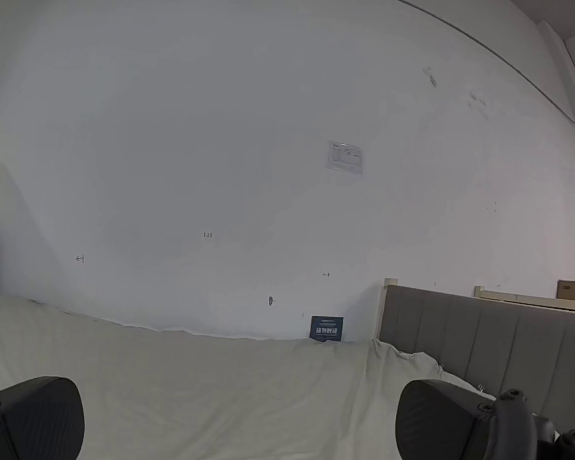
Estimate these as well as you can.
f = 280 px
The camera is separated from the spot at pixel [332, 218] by 145.5 centimeters.
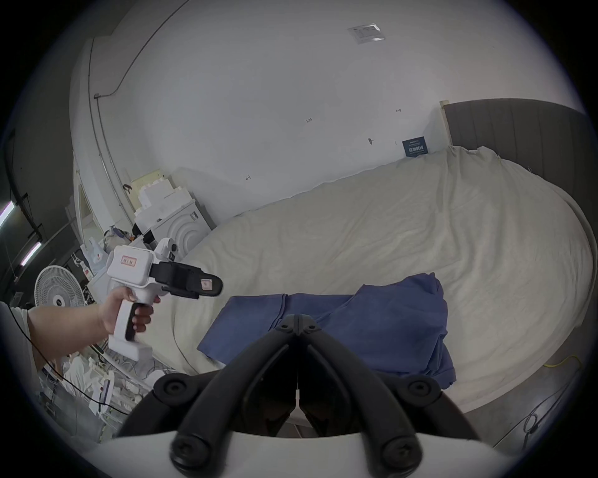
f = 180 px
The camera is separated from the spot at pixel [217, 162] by 134.5 centimeters.
